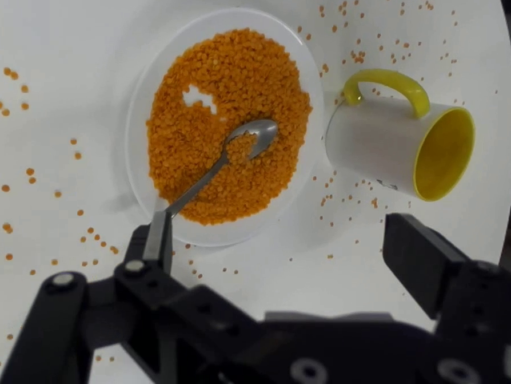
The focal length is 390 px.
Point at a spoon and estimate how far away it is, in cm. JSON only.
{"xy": [262, 127], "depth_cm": 31.9}
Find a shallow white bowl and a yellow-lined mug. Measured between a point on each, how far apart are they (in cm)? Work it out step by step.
Shallow white bowl: at (236, 18), depth ≈ 28.4 cm
Yellow-lined mug: at (396, 139), depth ≈ 31.9 cm
Difference across the image ≈ 15.8 cm
Depth difference = 31.9 - 28.4 = 3.5 cm
Distance = √(difference across the image² + depth difference²) = √(15.8² + 3.5²) = 16.2 cm
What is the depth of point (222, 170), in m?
0.32
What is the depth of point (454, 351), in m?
0.07
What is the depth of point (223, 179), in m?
0.32
